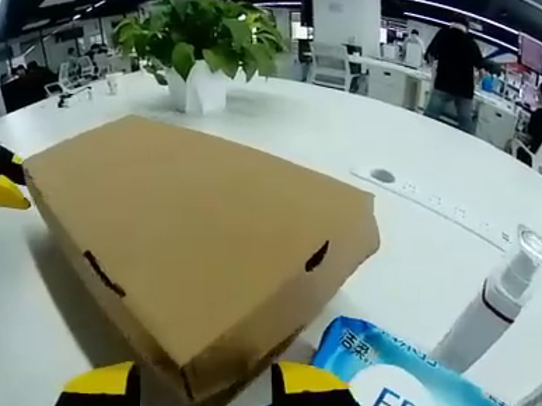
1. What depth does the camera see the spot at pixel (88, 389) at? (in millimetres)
It's about 68 millimetres away.
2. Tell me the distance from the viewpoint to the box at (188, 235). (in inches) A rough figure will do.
Maybe 5 inches.
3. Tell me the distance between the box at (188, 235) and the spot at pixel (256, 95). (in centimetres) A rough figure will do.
Roughly 75 centimetres.
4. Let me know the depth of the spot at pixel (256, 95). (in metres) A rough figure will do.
Close to 0.82 metres.
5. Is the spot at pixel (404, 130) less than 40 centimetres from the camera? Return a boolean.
False
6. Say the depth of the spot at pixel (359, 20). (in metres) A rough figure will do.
Looks like 4.41 metres.
